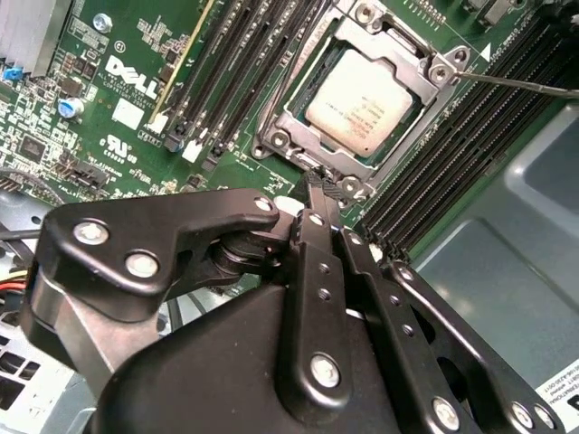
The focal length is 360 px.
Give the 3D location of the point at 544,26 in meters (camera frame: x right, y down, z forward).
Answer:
(0.119, -0.088, 0.165)

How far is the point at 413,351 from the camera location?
3.10 inches

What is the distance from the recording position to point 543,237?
15.9 centimetres

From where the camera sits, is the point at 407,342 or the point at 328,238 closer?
the point at 407,342

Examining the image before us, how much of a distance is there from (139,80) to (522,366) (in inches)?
8.25

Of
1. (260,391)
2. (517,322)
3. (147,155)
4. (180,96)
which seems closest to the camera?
(260,391)

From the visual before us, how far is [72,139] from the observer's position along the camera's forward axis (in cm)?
18.7

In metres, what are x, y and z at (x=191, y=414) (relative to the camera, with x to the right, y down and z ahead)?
(-0.014, 0.029, 0.052)

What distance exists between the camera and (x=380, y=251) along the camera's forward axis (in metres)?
0.203

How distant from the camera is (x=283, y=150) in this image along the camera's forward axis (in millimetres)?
186

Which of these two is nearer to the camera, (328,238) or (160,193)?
(328,238)

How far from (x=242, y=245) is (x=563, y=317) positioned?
0.125 meters

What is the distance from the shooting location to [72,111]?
172 millimetres

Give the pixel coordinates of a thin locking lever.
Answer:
(517, 83)

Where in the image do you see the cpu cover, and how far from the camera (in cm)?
[418,114], 18.0 cm

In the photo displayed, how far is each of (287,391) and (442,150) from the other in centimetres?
16.8

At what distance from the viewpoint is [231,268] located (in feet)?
0.362

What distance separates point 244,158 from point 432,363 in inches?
5.61

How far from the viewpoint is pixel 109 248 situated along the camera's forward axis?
6.9cm
